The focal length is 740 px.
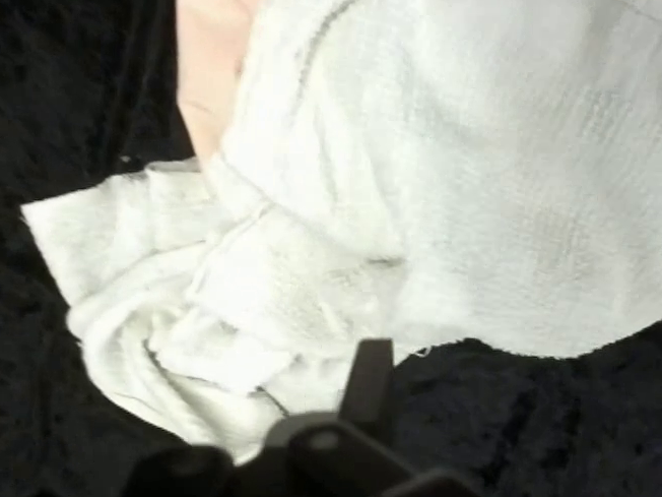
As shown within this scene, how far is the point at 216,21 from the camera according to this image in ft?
1.284

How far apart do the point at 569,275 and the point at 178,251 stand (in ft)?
0.701

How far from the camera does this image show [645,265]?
12.26 inches

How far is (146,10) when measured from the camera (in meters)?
0.427

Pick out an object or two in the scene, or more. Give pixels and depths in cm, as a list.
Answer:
- white towel (552, 158): 30.2 cm

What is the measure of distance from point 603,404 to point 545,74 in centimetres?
22.6

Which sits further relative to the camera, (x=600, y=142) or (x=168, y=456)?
(x=600, y=142)

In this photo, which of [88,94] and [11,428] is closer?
[88,94]

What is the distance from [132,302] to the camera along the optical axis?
0.435 metres

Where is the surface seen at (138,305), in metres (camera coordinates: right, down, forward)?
(-0.104, 0.032, 0.434)

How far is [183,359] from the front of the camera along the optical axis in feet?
1.382

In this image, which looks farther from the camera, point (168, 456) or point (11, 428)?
point (11, 428)

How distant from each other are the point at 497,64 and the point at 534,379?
0.214 metres

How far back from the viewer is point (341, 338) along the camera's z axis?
393 millimetres

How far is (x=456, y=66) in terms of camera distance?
0.301m

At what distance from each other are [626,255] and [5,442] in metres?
0.422

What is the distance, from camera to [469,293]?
0.324 metres

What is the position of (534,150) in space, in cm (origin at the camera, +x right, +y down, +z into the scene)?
(8.5, -4.1, 30.2)
